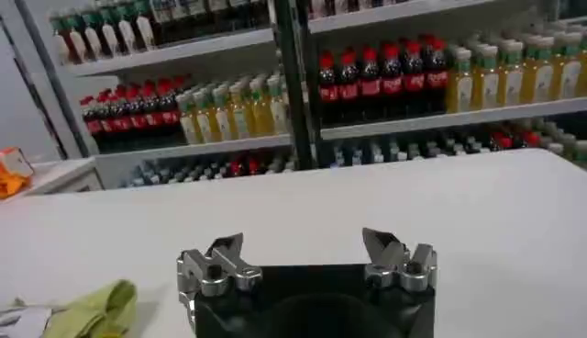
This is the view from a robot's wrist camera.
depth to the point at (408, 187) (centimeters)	49.4
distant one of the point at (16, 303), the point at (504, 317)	point at (16, 303)
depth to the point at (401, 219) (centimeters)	42.0
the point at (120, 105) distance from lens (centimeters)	118.7
